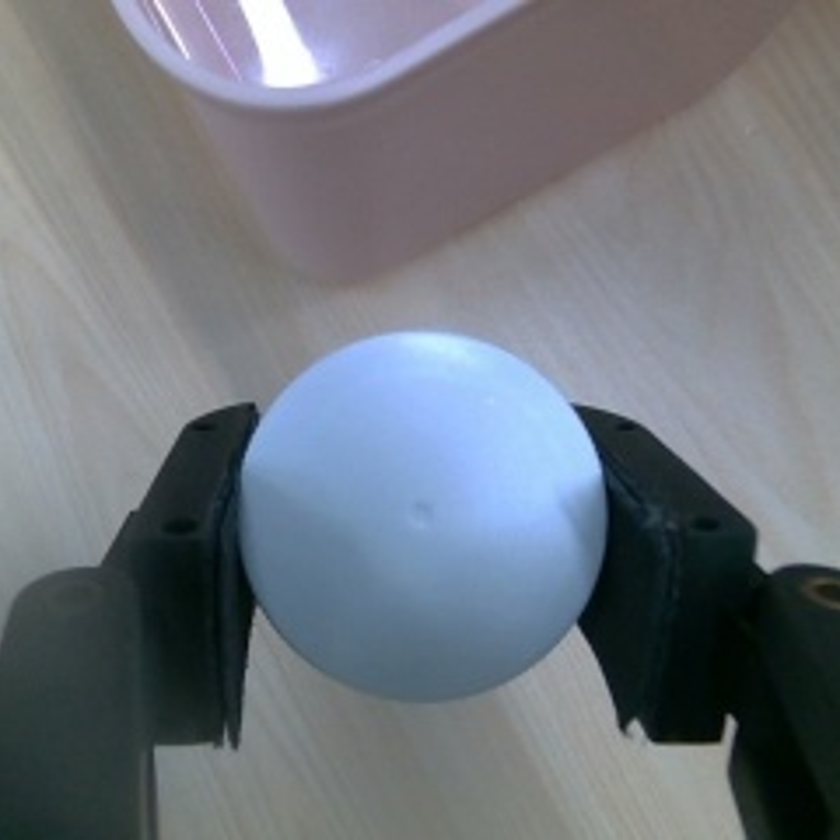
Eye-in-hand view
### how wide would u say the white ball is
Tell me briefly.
1.6 inches, roughly.

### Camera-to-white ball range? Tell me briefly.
Approximately 3.2 inches.

